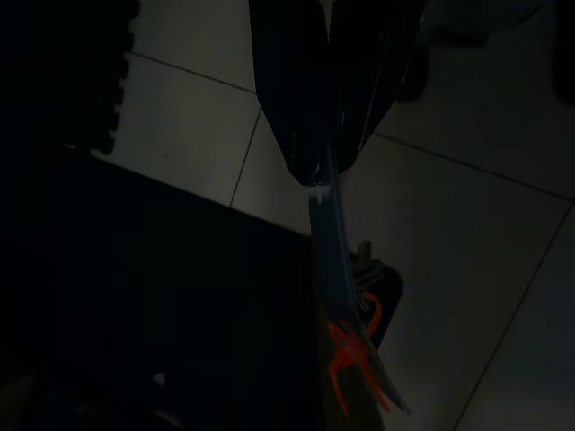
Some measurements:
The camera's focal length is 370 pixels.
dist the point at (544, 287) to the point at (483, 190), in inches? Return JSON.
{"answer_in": 7.8}
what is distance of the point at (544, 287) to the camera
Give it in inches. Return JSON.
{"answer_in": 24.4}
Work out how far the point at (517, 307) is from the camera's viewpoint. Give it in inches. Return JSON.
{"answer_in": 24.8}
